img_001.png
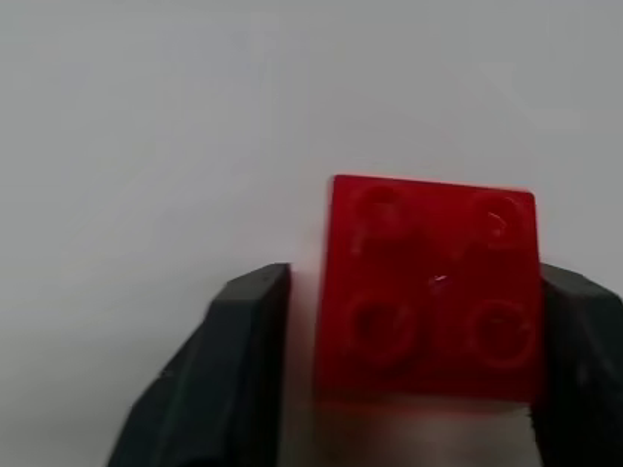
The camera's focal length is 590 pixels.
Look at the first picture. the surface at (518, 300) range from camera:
78 millimeters
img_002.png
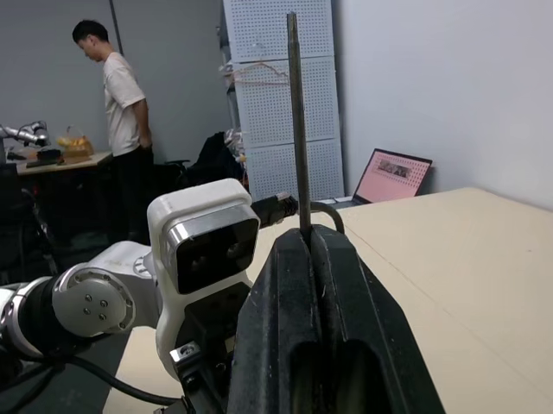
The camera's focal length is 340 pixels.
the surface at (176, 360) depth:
161 millimeters
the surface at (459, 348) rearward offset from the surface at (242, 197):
181 millimeters
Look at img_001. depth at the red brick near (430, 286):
79 millimeters
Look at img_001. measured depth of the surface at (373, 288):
79 millimeters
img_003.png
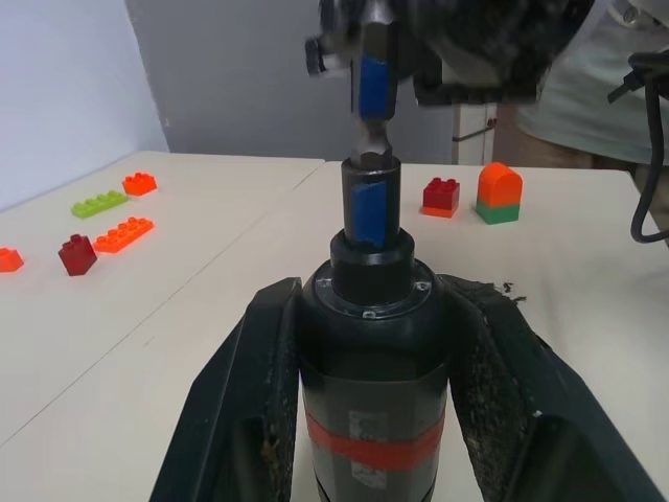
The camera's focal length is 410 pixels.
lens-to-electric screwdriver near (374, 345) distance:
76 millimeters
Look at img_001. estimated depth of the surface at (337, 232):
84 millimeters
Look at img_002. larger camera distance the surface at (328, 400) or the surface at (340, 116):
the surface at (340, 116)
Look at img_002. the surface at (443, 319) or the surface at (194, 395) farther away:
the surface at (443, 319)
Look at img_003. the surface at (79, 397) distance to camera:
272 millimeters
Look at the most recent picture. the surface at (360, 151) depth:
75 millimeters
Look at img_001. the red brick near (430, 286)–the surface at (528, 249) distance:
15 millimeters
